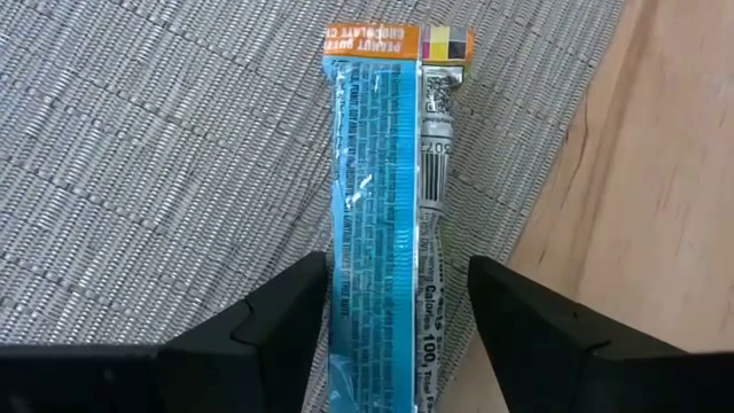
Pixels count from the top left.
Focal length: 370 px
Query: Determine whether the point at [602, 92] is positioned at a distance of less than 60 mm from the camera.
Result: Nope.
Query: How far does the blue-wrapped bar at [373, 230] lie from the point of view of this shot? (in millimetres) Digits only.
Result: 95
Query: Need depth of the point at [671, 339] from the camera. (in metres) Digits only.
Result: 0.125
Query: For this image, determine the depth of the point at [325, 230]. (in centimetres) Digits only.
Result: 11.5
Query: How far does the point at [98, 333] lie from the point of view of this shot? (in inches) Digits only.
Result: 4.3
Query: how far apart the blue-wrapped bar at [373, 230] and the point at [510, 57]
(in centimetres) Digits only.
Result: 7.9
